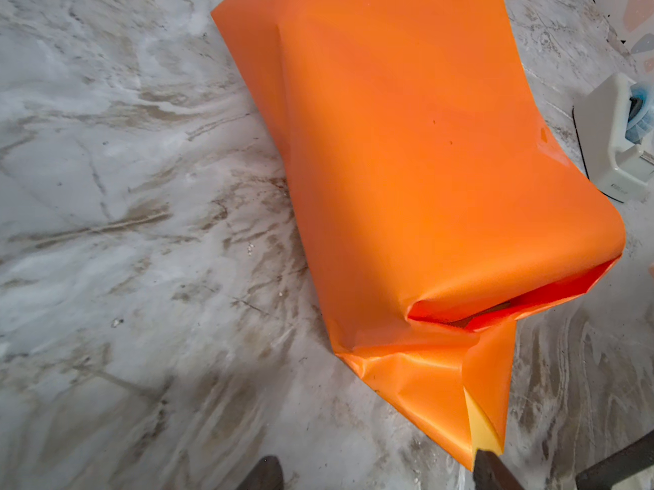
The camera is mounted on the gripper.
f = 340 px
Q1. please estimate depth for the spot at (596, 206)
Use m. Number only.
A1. 0.137

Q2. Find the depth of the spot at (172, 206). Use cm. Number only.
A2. 18.6

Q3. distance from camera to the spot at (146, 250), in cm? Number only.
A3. 17.2

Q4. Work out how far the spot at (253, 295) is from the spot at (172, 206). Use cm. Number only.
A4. 5.8

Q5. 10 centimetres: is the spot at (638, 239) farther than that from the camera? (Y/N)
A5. Y

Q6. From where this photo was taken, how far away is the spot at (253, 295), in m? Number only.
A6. 0.174

